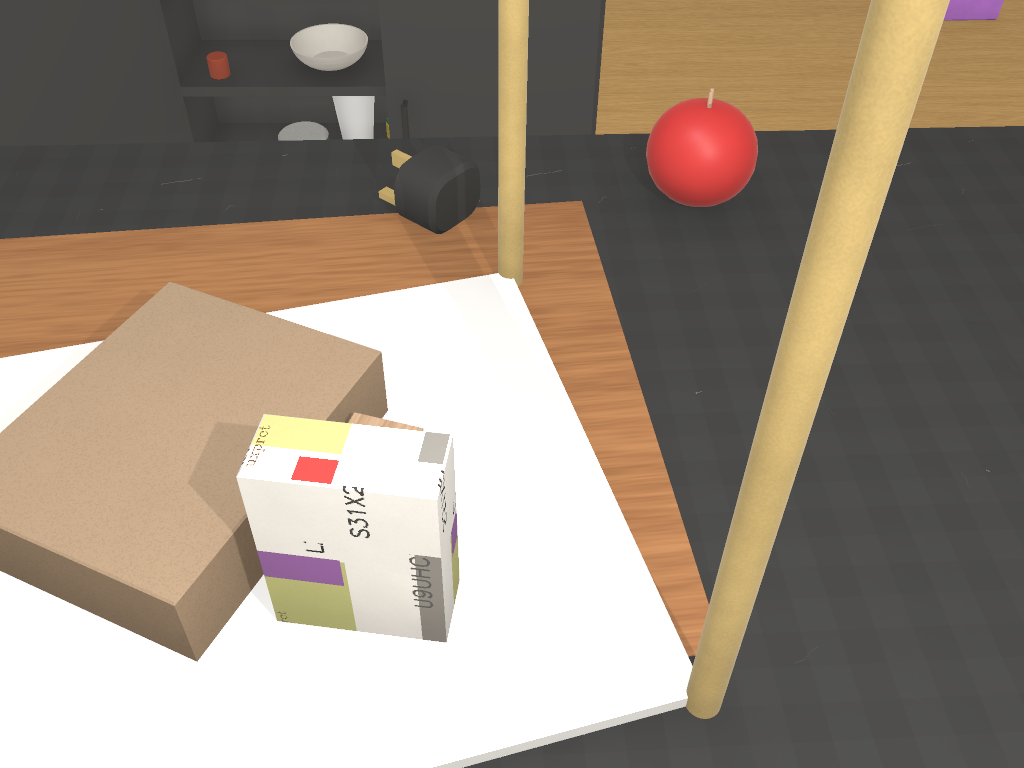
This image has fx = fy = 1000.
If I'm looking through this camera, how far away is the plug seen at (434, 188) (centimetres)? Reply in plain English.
From the viewpoint of this photo, the plug seen at (434, 188) is 51.6 cm away.
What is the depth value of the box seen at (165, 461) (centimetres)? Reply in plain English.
The range from the camera to the box seen at (165, 461) is 36.8 cm.
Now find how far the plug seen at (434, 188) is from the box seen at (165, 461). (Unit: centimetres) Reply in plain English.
The distance separating the box seen at (165, 461) and the plug seen at (434, 188) is roughly 21.6 cm.
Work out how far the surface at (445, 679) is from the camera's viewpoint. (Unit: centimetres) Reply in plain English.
In this image, the depth of the surface at (445, 679) is roughly 34.7 cm.
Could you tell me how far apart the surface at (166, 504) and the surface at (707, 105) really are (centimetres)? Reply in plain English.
The straight-line distance between the surface at (166, 504) and the surface at (707, 105) is 34.6 cm.
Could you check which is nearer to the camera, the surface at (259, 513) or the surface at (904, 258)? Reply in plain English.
The surface at (259, 513) and the surface at (904, 258) differ in depth, and the closer of them is the surface at (259, 513).
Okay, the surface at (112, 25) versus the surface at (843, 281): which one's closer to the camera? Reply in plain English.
Between the surface at (112, 25) and the surface at (843, 281), the one that comes first in depth is the surface at (843, 281).
